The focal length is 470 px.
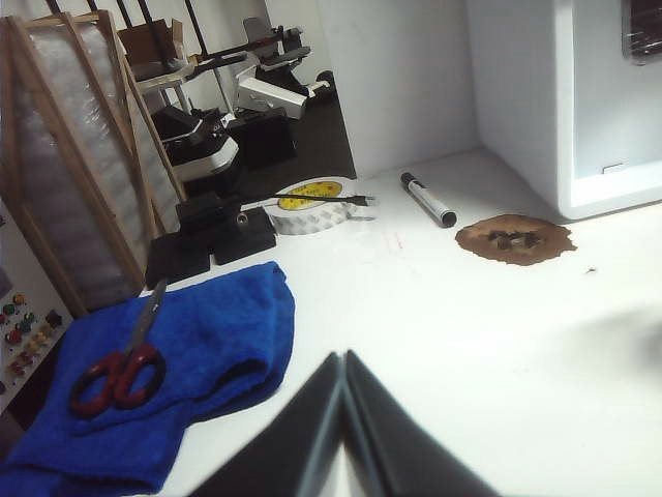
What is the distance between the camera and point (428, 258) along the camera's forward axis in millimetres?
443

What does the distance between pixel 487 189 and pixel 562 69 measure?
0.596 ft

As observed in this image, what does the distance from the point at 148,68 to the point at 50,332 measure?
2232mm

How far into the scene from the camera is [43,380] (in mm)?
1744

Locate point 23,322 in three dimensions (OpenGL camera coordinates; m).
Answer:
(-1.118, -0.254, -1.662)

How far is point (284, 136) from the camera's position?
4211 millimetres

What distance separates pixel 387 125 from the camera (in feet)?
2.12

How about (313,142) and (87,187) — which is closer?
(87,187)

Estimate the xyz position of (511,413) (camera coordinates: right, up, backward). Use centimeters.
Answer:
(10.1, -9.6, -27.7)

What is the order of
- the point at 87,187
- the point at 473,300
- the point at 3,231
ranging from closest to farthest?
the point at 473,300 < the point at 3,231 < the point at 87,187

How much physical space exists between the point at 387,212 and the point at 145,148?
2.21 metres

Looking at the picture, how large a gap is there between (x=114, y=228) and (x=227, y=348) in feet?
6.20

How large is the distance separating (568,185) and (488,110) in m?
0.21

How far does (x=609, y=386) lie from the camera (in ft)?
0.91

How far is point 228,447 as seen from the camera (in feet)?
1.02

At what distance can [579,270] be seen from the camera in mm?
373

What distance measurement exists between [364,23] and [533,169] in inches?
11.08

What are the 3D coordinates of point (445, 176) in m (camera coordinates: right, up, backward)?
(0.134, 0.094, -0.599)

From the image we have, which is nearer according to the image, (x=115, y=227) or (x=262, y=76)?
(x=115, y=227)

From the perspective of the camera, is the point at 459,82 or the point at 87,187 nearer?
the point at 459,82

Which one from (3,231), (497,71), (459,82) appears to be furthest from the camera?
(3,231)

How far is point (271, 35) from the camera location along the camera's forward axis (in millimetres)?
5092

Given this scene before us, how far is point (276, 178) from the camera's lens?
144.70 inches
